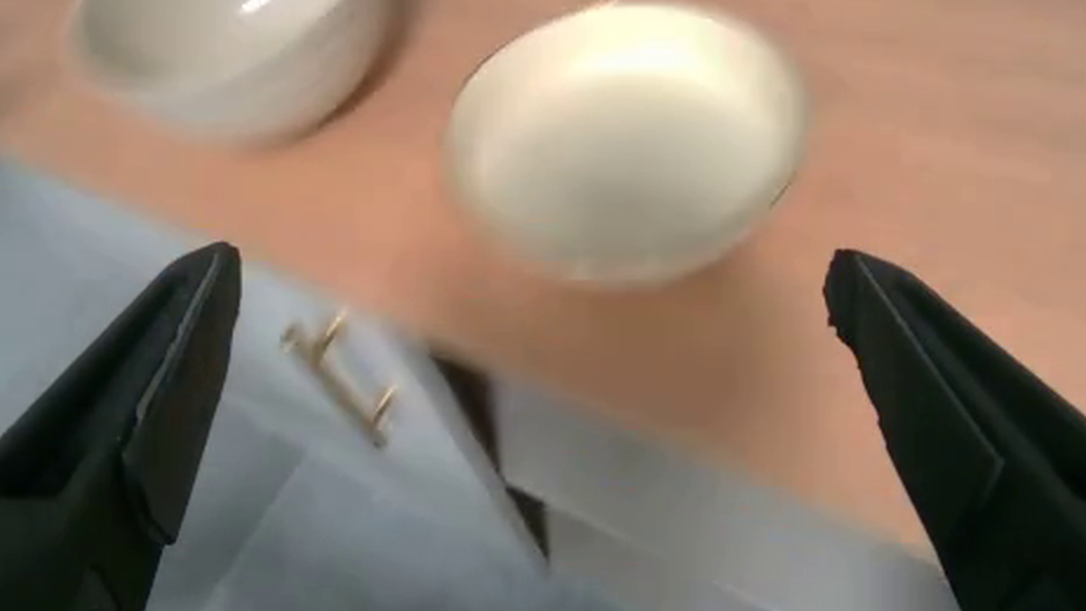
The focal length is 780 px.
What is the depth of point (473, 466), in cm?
59.5
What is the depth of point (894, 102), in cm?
31.9
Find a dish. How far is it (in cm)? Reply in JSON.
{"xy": [626, 137], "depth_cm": 32.5}
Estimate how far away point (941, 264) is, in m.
0.270
